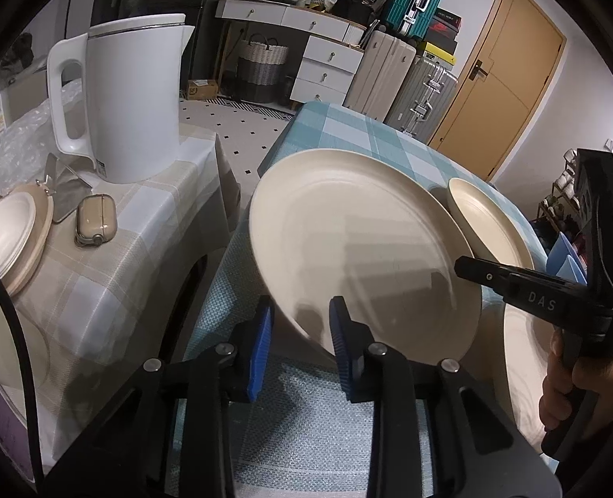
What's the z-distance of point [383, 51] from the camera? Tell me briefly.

Seen from the camera, point [383, 51] lies at a depth of 1232 mm.

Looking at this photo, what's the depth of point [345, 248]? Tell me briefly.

From the viewpoint of this photo, point [345, 248] is 197 mm away.

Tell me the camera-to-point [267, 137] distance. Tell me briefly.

Along the camera's viewing axis, point [267, 137] is 1419 mm out.

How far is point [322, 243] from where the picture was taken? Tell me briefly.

The estimated depth of point [322, 243] from the camera is 191 mm.

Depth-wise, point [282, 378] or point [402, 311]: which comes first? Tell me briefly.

Of point [402, 311] and point [282, 378], the one nearer the lens is point [282, 378].

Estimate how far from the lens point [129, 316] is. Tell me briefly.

The camera sees point [129, 316] at a depth of 257 mm.

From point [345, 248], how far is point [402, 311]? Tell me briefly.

Point [345, 248] and point [402, 311] are 70 mm apart.

